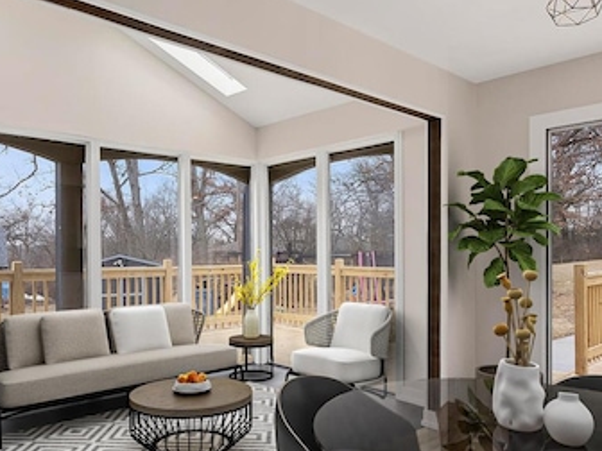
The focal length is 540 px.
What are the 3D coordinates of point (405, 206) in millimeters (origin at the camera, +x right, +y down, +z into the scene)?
(876, -150, 4615)

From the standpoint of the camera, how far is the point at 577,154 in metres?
3.93

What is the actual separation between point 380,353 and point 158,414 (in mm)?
2014

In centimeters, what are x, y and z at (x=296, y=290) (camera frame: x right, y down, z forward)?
(-5, 68, 554)

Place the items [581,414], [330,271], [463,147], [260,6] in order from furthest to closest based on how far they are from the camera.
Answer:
[330,271], [463,147], [260,6], [581,414]

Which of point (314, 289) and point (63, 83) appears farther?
point (314, 289)

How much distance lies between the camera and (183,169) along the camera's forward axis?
5403 millimetres

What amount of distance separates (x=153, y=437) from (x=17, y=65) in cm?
303

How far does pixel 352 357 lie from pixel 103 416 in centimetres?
198

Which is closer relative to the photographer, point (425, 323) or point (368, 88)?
point (368, 88)

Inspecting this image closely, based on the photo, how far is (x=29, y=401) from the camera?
3.48 metres

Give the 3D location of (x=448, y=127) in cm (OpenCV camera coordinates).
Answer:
(110, -73, 416)

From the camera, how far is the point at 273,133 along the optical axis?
5.72 meters

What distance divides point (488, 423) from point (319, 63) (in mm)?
2085

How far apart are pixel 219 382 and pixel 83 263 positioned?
6.00 feet

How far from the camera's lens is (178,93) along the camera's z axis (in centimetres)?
530

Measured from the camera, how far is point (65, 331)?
4075 millimetres

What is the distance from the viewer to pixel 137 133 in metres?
4.94

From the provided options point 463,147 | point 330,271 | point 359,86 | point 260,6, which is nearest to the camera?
point 260,6

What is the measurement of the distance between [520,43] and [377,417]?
274 centimetres

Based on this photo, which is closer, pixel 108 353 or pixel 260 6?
pixel 260 6

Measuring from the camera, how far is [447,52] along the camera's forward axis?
3786mm

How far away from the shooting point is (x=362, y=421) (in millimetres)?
1989
